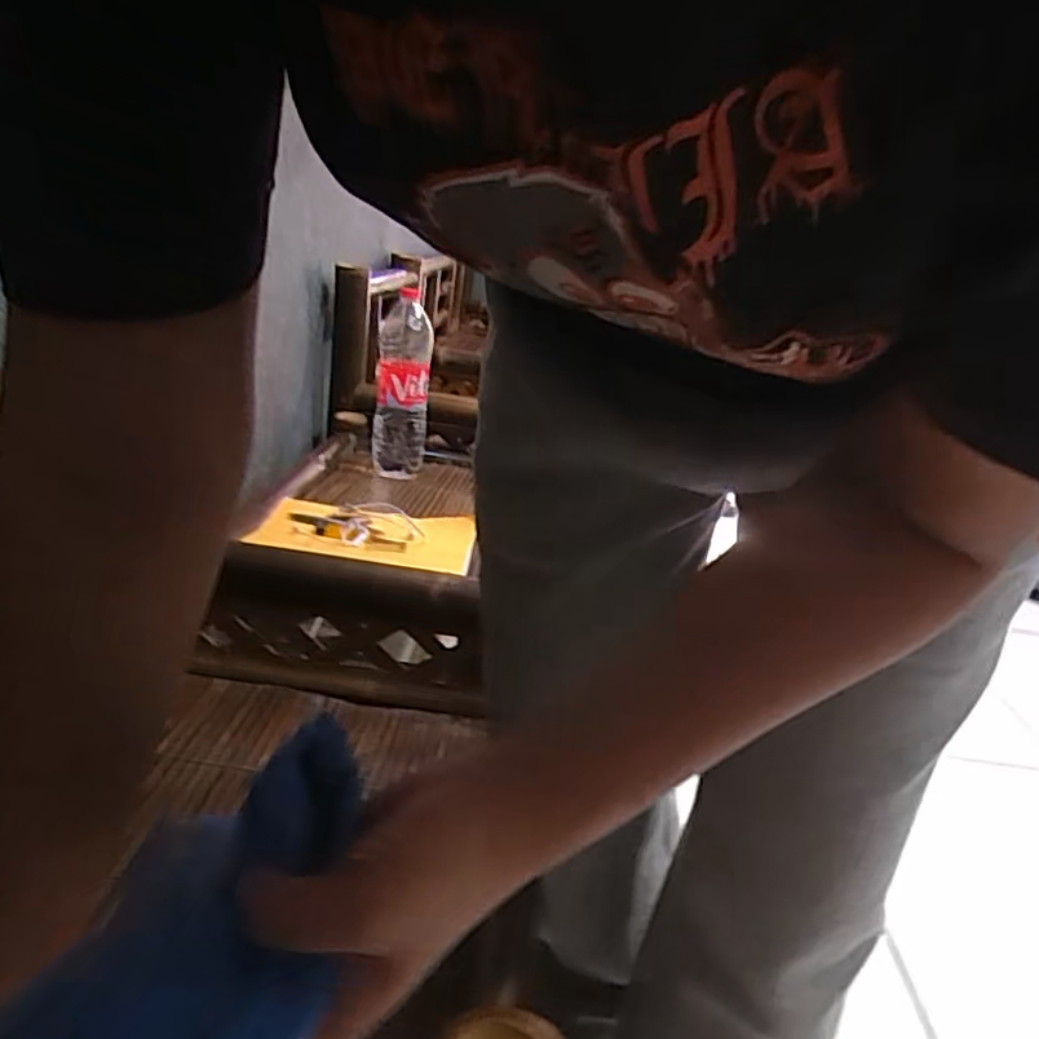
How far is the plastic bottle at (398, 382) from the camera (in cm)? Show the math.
Opposite edges: (410, 285), (394, 479)
Actual size ≈ 33.9 cm
Size in the image = √((410 − 394)² + (479 − 285)²) = 195 px
Focal length ≈ 790 px
Depth = focal length × actual size / size in the image = 790 × 33.9 / 195 = 137.3 cm
